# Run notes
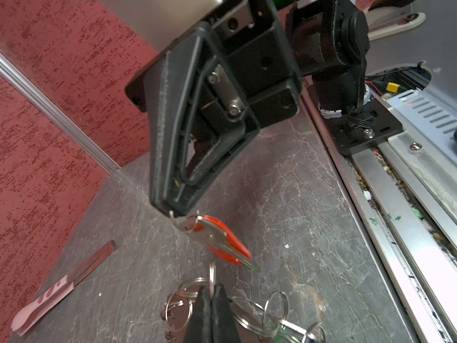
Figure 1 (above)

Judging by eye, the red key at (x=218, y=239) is 106 millimetres from the camera.
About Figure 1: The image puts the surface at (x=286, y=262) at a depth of 251 millimetres.
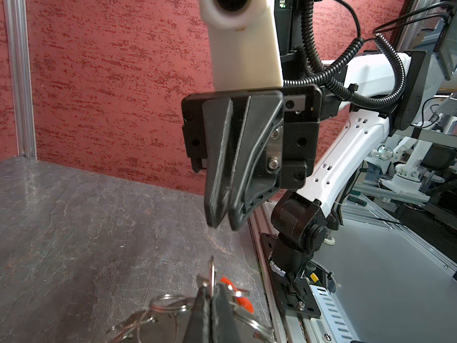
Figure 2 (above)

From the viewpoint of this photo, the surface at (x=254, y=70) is 155 millimetres away.
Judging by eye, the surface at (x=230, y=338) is 66 millimetres from the camera.
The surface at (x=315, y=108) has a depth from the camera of 155 millimetres.
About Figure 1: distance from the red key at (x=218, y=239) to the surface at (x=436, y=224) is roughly 217 millimetres
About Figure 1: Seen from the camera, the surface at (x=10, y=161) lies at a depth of 563 millimetres.
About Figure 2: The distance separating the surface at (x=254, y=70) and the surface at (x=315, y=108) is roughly 48 millimetres.
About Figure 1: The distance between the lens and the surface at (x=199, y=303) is 81 millimetres.
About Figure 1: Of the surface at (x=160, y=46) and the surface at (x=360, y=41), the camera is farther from the surface at (x=360, y=41).
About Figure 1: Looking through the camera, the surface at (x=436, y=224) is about 212 millimetres away.
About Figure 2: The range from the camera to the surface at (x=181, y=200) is 610 millimetres.
